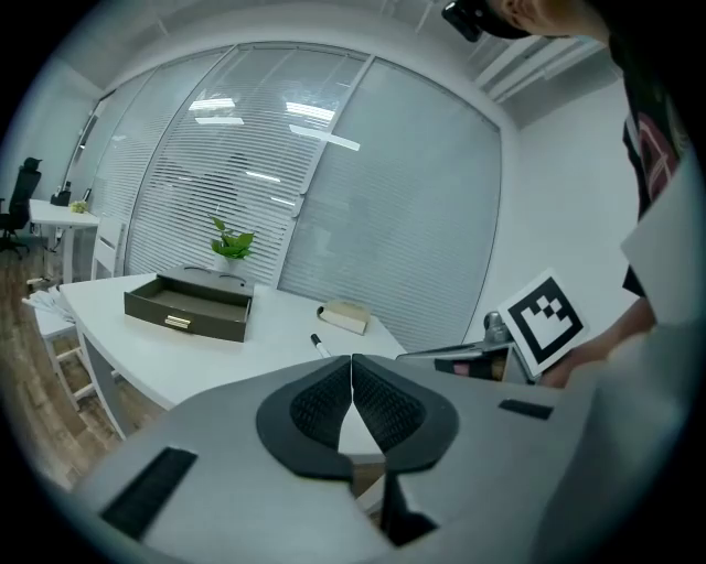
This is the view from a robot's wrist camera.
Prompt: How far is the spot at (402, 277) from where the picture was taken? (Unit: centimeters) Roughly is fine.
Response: Somewhere near 78 centimeters.

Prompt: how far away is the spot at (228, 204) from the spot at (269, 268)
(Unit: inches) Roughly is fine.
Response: approx 14 inches

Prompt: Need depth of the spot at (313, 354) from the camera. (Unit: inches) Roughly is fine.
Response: 12 inches or so.

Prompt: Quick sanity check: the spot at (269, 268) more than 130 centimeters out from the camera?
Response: nope

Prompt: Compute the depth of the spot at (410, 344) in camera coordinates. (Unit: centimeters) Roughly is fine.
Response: 83 centimeters or so.

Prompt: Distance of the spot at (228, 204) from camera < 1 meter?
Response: yep

